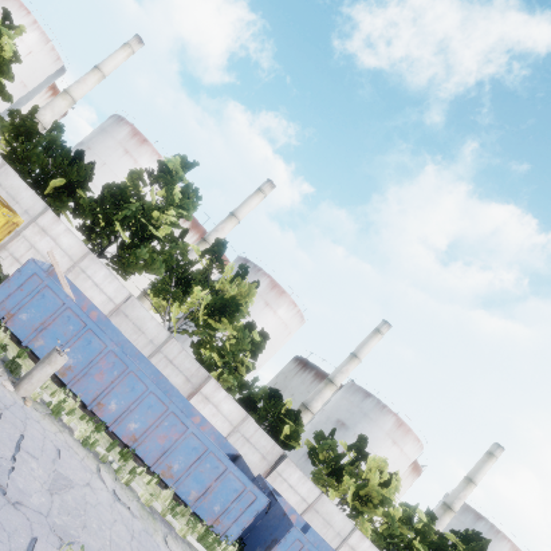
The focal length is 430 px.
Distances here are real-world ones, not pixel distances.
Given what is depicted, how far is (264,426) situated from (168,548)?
56.2 ft

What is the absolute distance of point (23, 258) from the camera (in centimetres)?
1903

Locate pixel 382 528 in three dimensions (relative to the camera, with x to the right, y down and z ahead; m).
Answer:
(6.29, 15.49, 27.45)

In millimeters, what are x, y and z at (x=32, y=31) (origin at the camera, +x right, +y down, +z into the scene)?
(-28673, -28754, 46876)

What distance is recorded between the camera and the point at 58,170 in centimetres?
2536

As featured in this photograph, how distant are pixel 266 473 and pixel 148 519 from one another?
1214 centimetres

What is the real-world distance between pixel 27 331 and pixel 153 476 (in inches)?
253

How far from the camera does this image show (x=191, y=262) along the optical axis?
24.8 m

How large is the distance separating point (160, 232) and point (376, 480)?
64.3 feet

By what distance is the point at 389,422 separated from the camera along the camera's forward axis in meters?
59.1

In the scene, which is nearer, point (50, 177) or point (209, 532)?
point (209, 532)

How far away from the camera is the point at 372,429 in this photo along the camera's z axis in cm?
5886

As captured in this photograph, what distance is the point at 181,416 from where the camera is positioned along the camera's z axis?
47.2 feet

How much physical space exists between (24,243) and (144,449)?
11752 mm

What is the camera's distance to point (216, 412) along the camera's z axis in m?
21.8

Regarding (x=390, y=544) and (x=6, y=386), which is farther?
(x=390, y=544)

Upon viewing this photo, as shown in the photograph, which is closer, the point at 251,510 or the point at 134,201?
the point at 251,510

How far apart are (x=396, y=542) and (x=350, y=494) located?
25.6 ft

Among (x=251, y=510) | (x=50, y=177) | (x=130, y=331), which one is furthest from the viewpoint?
(x=50, y=177)

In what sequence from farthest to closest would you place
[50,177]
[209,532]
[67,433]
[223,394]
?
[50,177] > [223,394] > [209,532] > [67,433]

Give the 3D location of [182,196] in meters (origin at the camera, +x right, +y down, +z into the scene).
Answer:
(-5.43, -4.54, 24.04)

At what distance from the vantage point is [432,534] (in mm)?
30956

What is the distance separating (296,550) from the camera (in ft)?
51.2
